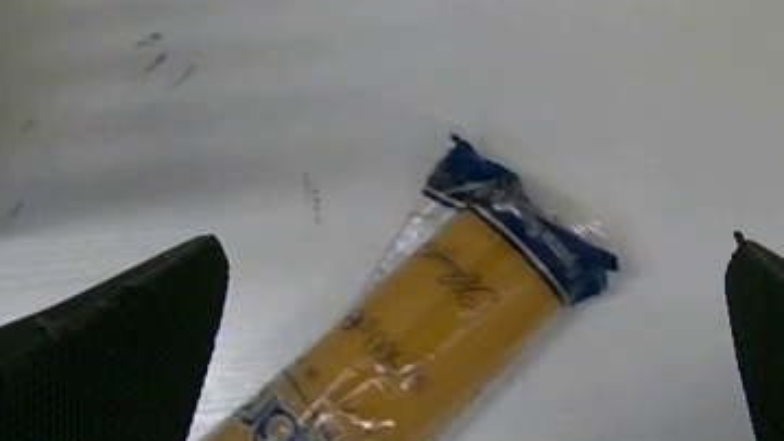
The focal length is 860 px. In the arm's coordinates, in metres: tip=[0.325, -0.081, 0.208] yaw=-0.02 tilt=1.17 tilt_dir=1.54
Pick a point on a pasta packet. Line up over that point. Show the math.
Pasta packet: pixel (479, 269)
Spot straight below the gripper: (471, 336)
Gap right in the image ≈ 0.003 m
Gap up in the image ≈ 0.023 m
Image right, in the arm's axes = (cos(yaw), sin(yaw)) = (cos(-0.02), sin(-0.02)) = (1.000, -0.020)
Image up, in the arm's axes = (-sin(yaw), cos(yaw)) = (0.020, 1.000)
Move = gap right * image right + gap up * image up = 0.003 * (1.000, -0.020) + 0.023 * (0.020, 1.000) = (0.003, 0.023) m
Target = tip + move = (0.325, -0.081) + (0.003, 0.023) = (0.328, -0.058) m
Length of the move = sqrt(0.003^2 + 0.023^2) = 0.023 m
Lined up to begin with (within 0.02 m)? 0.023 >= 0.02, so no
